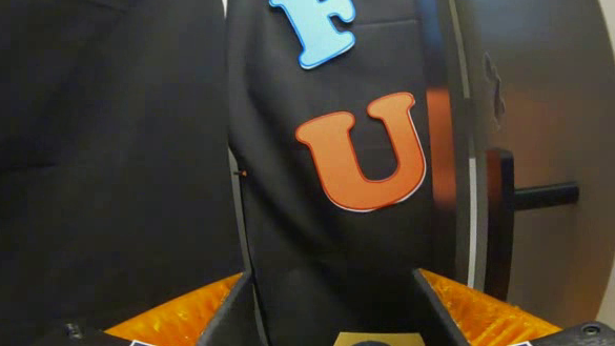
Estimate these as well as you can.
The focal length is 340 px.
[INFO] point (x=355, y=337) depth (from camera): 87.8 centimetres.
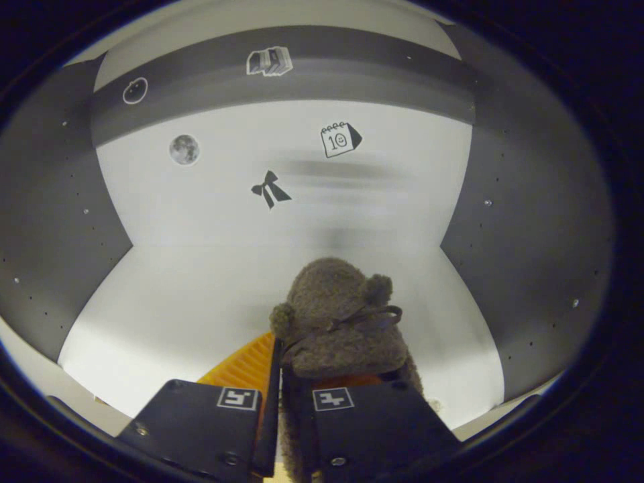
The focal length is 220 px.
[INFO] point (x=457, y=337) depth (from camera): 17.0 centimetres.
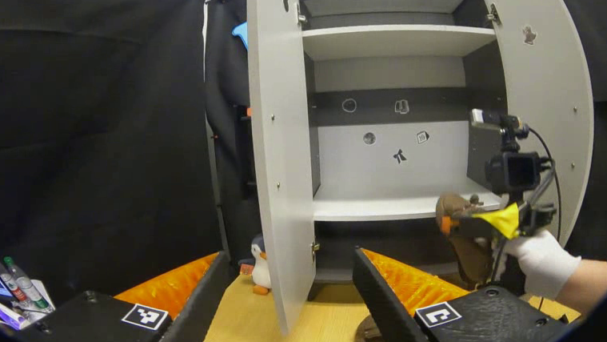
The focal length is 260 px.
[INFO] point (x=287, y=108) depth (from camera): 38.7 centimetres.
